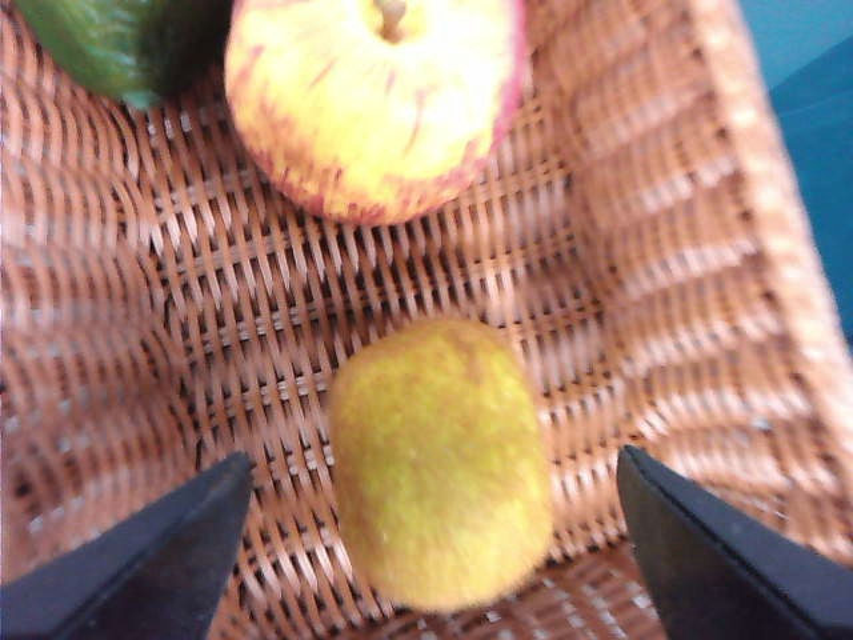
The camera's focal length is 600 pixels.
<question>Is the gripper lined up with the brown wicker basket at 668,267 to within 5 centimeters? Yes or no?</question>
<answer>no</answer>
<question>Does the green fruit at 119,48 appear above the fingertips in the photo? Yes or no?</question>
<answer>yes</answer>
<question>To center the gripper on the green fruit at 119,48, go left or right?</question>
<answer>left</answer>
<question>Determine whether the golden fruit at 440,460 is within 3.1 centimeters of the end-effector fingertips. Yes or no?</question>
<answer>yes</answer>
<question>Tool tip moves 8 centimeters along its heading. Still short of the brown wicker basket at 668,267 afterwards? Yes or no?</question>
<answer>no</answer>
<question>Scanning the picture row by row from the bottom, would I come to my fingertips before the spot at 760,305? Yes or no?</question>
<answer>yes</answer>
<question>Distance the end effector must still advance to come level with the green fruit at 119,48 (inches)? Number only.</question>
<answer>2.2</answer>
